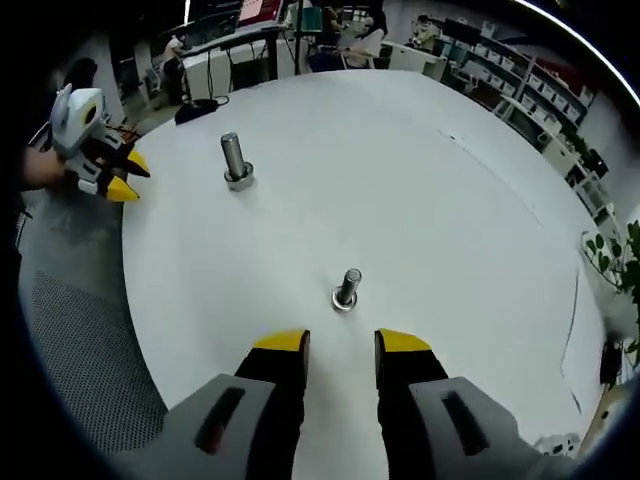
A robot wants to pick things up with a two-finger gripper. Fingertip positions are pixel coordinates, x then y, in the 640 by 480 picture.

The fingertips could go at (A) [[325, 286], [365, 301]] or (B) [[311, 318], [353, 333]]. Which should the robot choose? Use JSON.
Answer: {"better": "A", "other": "misses"}

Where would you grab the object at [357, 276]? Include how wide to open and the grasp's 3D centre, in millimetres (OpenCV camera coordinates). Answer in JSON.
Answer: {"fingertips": [[338, 325], [352, 259]], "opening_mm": 51, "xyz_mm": [9, 37, 146]}

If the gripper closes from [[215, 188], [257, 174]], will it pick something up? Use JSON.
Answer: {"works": false, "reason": "misses"}

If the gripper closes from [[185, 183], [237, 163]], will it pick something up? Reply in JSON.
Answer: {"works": false, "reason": "finger_hits_object"}

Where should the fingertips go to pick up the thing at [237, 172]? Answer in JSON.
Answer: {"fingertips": [[214, 176], [253, 144]]}

